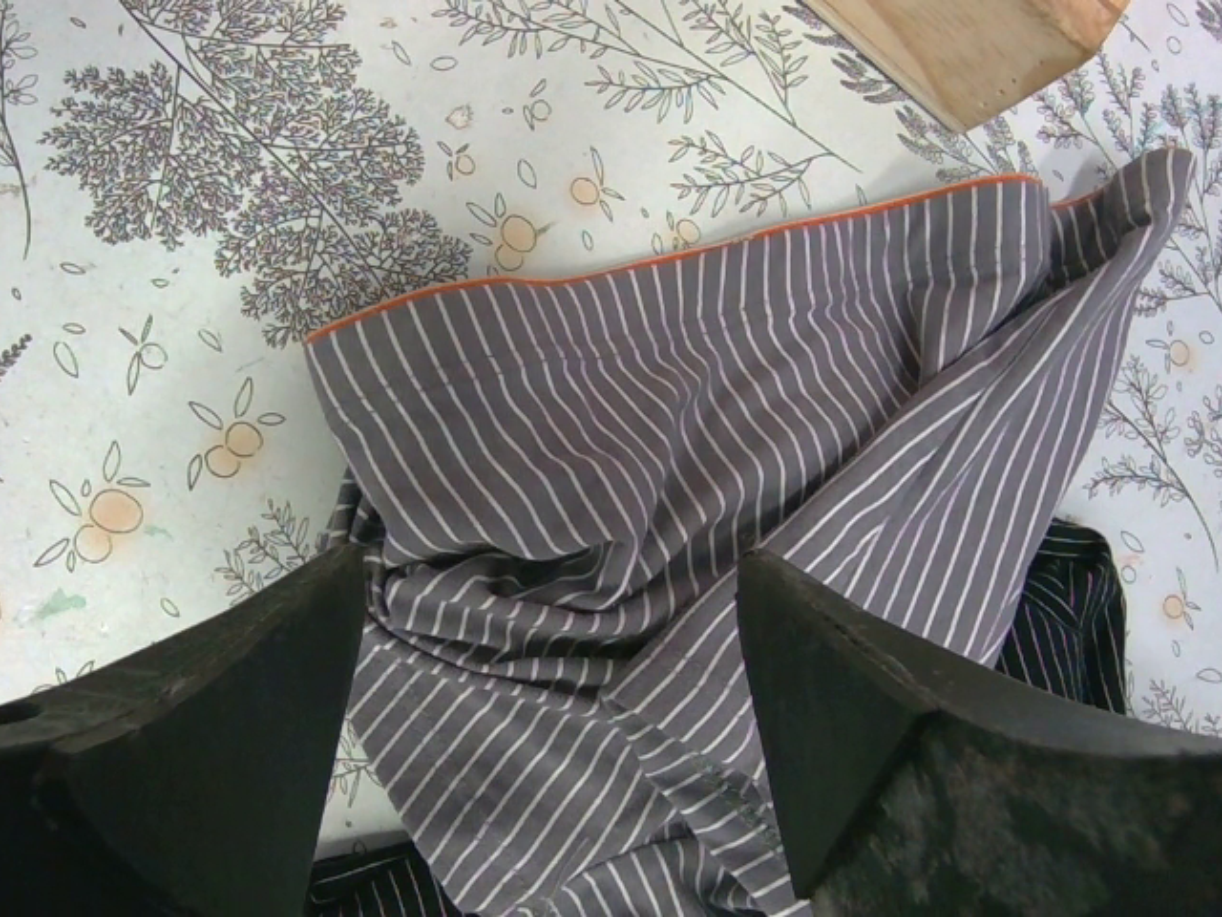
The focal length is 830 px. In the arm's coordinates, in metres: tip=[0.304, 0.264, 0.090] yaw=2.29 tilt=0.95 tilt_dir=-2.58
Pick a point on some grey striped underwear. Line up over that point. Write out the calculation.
Grey striped underwear: pixel (810, 390)
Spot straight below the gripper: (503, 551)
Error right in the image ≈ 0.093 m
Error up in the image ≈ 0.045 m
Image right, in the arm's axes = (cos(yaw), sin(yaw)) = (cos(2.29), sin(2.29)) = (-0.659, 0.752)
Image up, in the arm's axes = (-sin(yaw), cos(yaw)) = (-0.752, -0.659)
Move = error right × image right + error up × image up = 0.093 × (-0.659, 0.752) + 0.045 × (-0.752, -0.659) = (-0.095, 0.040) m
Goal = tip + move = (0.304, 0.264) + (-0.095, 0.040) = (0.209, 0.304) m
Distance to move = √((-0.095)² + 0.040²) = 0.103 m
Lined up to begin with (within 0.02 m)? 0.103 ≥ 0.02, so no
